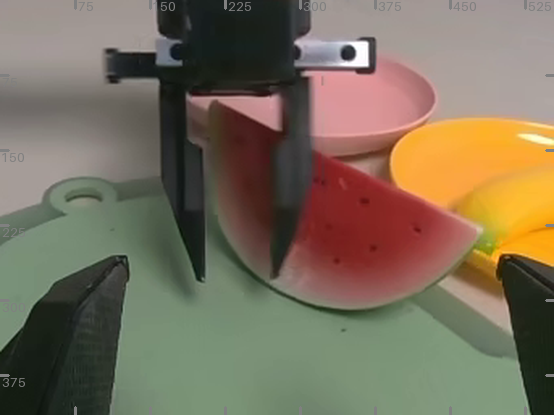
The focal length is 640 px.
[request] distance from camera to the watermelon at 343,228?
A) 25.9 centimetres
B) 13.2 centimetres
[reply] A)
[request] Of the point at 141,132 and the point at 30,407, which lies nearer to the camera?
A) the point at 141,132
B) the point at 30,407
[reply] B)
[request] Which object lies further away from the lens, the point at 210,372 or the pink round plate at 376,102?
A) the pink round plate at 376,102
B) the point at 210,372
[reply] A)
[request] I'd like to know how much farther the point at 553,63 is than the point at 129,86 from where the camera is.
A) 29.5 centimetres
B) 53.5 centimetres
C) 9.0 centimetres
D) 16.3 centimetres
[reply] D)
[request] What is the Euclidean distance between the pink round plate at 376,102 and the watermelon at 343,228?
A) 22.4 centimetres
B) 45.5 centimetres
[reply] A)
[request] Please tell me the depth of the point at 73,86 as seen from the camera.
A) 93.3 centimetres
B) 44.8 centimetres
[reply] B)
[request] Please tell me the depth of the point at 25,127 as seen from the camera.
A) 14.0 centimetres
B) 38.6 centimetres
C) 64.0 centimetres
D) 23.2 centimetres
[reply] B)
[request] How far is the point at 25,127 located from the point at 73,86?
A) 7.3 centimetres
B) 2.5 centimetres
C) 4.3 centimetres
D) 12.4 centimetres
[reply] A)
